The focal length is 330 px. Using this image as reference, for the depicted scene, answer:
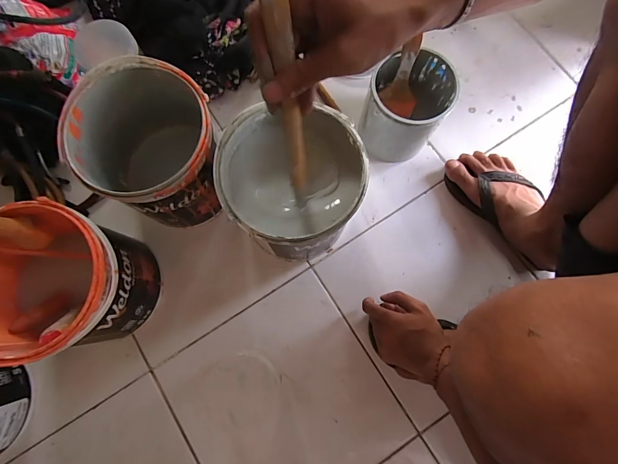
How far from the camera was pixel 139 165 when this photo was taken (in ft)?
1.851

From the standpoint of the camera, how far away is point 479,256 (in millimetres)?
545

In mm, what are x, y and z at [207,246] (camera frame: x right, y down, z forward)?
(-172, 25, 555)

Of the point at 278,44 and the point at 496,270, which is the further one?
the point at 496,270

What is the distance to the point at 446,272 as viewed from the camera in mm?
542

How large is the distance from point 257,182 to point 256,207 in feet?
0.109

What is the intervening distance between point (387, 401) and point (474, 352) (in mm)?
406

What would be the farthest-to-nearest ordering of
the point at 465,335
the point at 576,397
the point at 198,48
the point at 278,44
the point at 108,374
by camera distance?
the point at 198,48
the point at 108,374
the point at 278,44
the point at 465,335
the point at 576,397

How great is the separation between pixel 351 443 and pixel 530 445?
429 mm

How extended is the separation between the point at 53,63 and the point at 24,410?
54.9 cm

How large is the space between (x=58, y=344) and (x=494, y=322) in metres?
0.412

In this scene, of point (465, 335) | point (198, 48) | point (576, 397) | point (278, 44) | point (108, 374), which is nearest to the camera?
point (576, 397)

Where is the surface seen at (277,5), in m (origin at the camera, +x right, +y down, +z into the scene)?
(-0.019, -0.136, 0.199)

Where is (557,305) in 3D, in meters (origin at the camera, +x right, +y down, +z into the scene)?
(0.104, 0.031, 0.140)

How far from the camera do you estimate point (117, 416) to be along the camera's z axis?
49.7 centimetres

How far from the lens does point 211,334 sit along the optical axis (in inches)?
20.62

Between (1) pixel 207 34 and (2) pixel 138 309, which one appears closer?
(2) pixel 138 309

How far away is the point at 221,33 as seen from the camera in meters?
0.600

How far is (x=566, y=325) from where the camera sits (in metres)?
0.133

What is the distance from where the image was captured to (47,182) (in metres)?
0.553

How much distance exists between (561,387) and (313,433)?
45.2 cm

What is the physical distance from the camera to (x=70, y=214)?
38.4 centimetres

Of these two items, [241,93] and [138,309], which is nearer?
[138,309]
